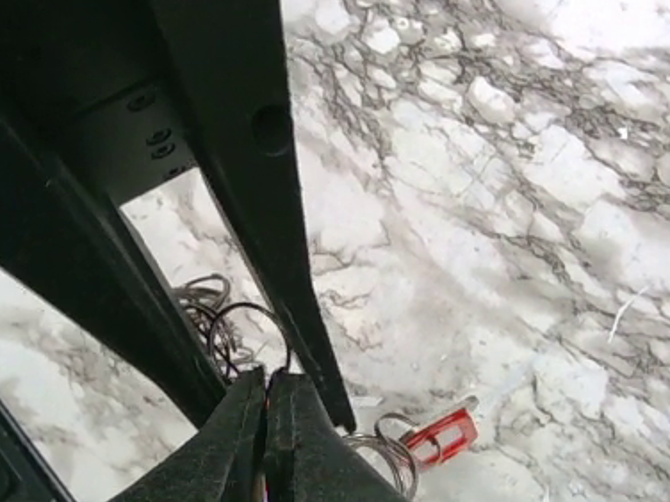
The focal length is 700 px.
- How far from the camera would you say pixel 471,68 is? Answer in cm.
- 48.0 cm from the camera.
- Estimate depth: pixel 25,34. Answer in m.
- It's roughly 0.110 m from the lens.
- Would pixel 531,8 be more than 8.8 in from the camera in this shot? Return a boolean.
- True
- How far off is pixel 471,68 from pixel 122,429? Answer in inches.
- approx 12.9 in
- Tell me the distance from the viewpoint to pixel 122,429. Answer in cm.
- 42.7 cm.
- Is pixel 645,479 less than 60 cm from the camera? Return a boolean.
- True
